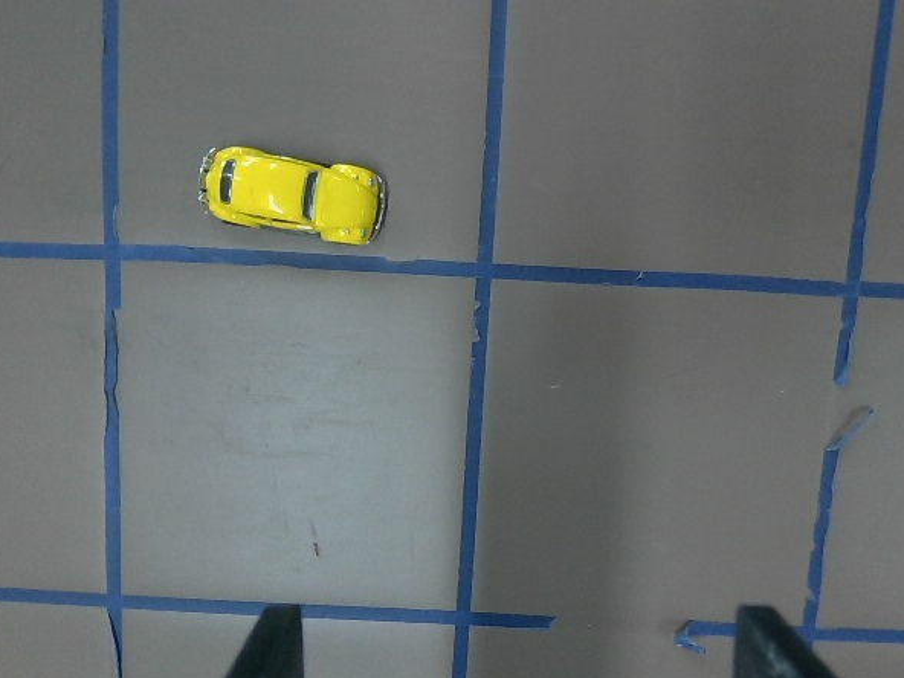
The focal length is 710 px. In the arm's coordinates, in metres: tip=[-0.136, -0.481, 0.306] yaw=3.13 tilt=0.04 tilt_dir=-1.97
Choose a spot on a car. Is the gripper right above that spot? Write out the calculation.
Car: pixel (251, 187)
Going straight down, the gripper lands at: (473, 418)
Gap right in the image ~ -0.130 m
Gap up in the image ~ 0.148 m
Image right, in the arm's axes = (cos(yaw), sin(yaw)) = (cos(3.13), sin(3.13)) = (-1.000, 0.012)
Image up, in the arm's axes = (-sin(yaw), cos(yaw)) = (-0.012, -1.000)
Move = gap right * image right + gap up * image up = -0.130 * (-1.000, 0.012) + 0.148 * (-0.012, -1.000) = (0.128, -0.150) m
New position = tip + move = (-0.136, -0.481) + (0.128, -0.150) = (-0.008, -0.631) m
Length of the move = sqrt(0.128**2 + (-0.150)**2) = 0.197 m
Lined up (within 0.02 m)? 0.197 >= 0.02, so no
